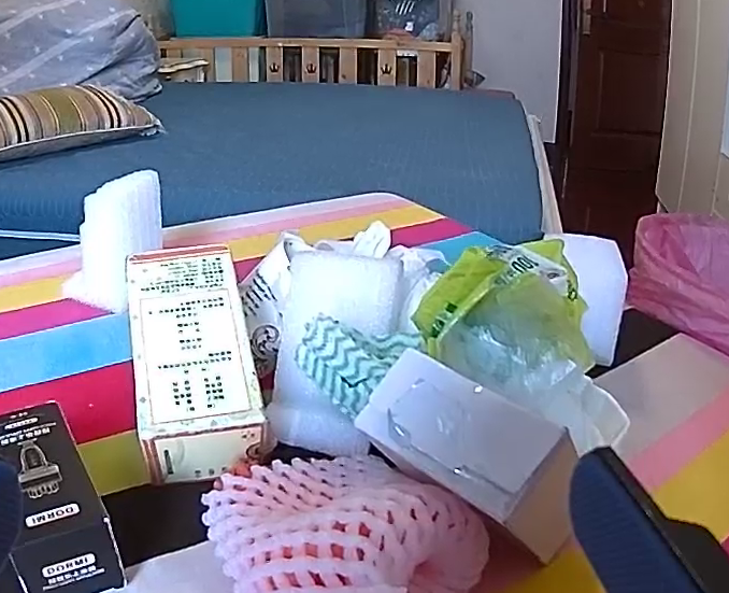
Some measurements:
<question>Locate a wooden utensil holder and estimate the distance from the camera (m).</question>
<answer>I can't see the wooden utensil holder here.</answer>
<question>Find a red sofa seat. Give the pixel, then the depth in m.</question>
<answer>There isn't a red sofa seat in this view.</answer>
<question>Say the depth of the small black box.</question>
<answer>Close to 0.208m.</answer>
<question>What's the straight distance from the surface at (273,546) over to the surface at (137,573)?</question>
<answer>roughly 0.078m</answer>
